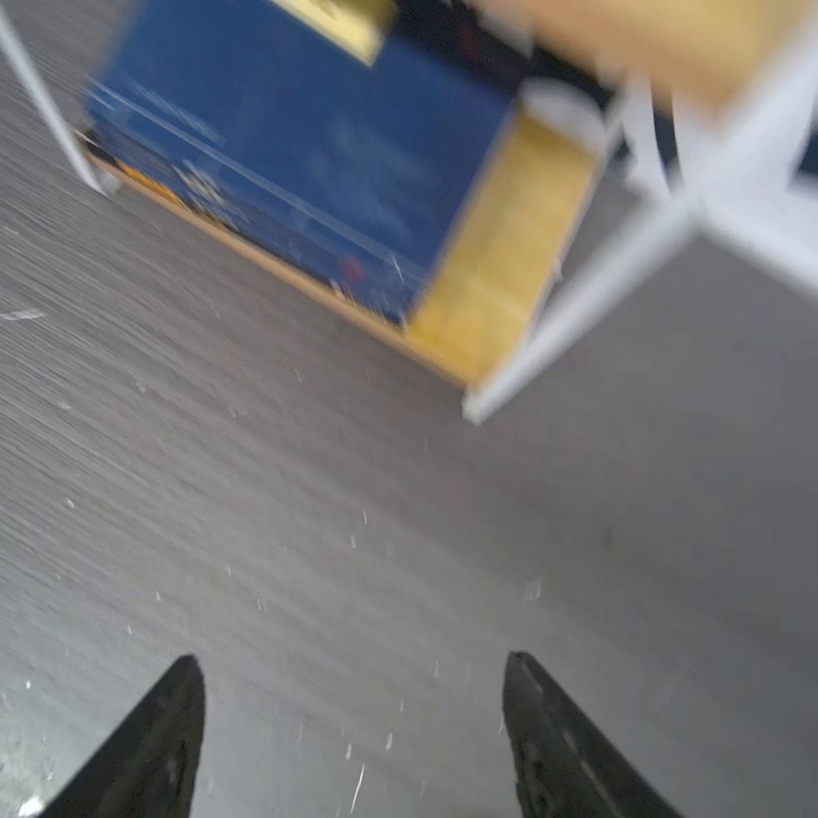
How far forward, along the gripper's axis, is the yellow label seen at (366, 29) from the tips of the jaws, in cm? Roughly 22.3 cm
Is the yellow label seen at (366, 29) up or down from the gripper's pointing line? Up
